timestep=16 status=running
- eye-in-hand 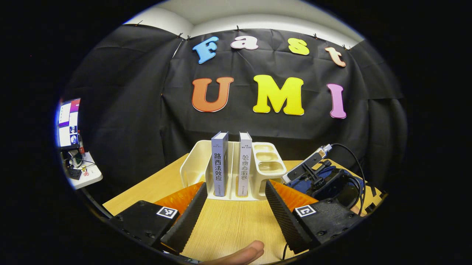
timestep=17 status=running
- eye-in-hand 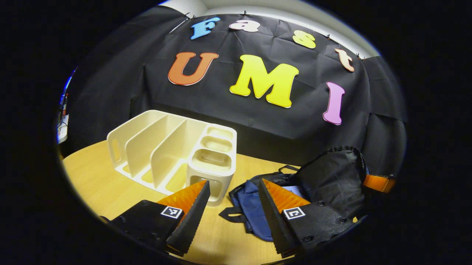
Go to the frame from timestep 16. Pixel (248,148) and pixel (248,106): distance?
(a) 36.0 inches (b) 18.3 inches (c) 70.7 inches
b
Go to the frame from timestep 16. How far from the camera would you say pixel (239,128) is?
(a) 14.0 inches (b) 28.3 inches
b
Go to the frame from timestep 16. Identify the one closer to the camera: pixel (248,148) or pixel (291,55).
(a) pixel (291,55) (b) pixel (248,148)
b
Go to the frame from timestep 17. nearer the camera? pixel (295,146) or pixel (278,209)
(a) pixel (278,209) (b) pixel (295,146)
a
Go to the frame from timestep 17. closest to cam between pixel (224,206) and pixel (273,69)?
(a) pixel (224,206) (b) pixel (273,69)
a
